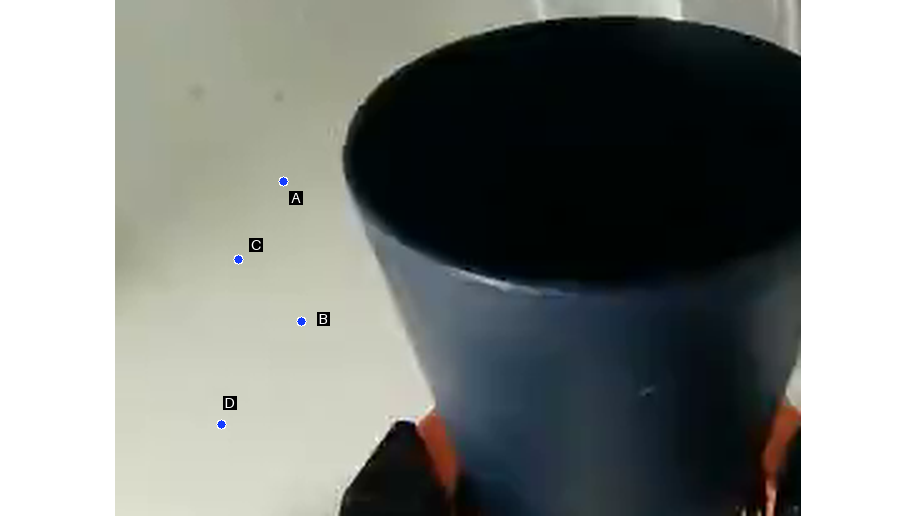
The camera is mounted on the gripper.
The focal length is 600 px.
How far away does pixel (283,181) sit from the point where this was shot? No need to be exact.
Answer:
~44cm
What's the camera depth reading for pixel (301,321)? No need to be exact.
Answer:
~49cm
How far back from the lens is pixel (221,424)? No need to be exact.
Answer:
~52cm
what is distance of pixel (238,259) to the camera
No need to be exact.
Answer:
~46cm
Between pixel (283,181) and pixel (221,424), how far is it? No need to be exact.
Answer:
~21cm
